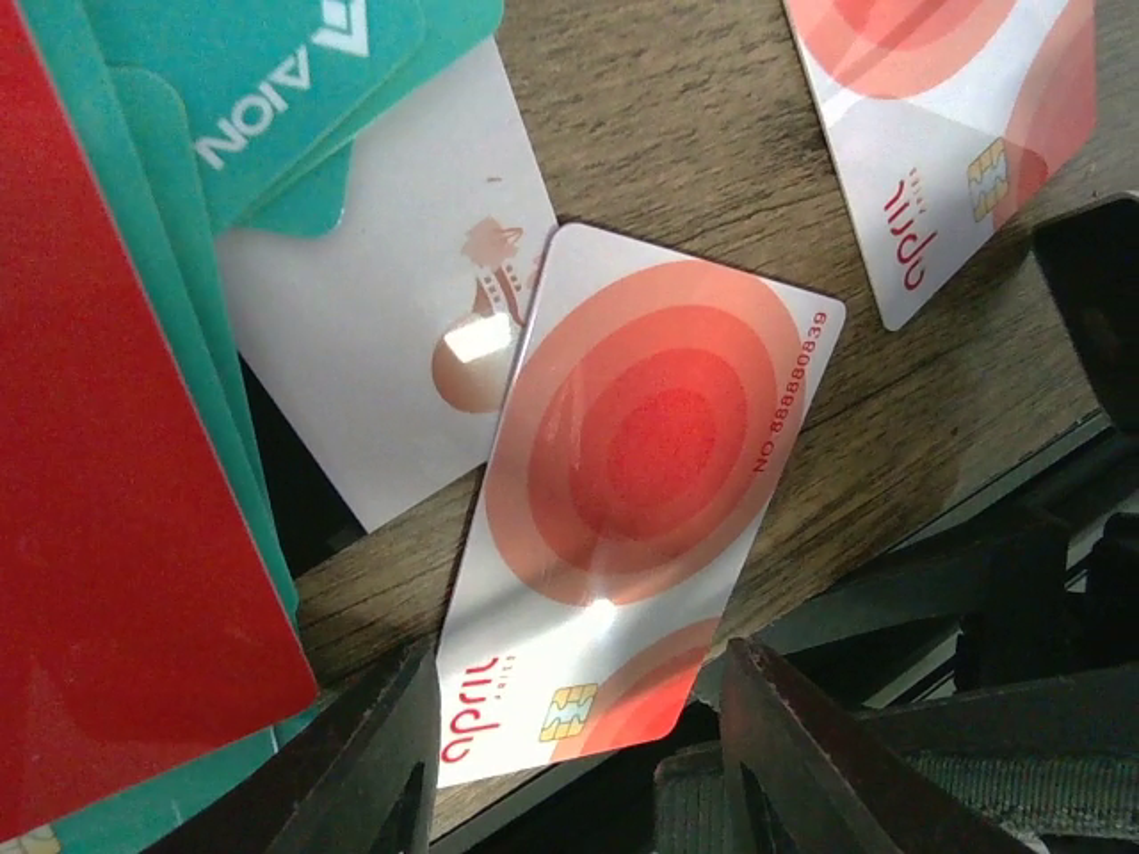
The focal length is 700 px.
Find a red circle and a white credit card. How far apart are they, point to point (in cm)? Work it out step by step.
Red circle: pixel (634, 431), depth: about 9.7 cm
White credit card: pixel (954, 105), depth: about 10.2 cm
Difference across the image: about 6.8 cm
Depth difference = 10.2 - 9.7 = 0.5 cm
Total distance = sqrt(difference across the image^2 + depth difference^2) = sqrt(6.8^2 + 0.5^2) = 6.8 cm
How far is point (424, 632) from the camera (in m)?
0.094
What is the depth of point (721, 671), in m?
0.134
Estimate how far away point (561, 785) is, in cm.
13.3
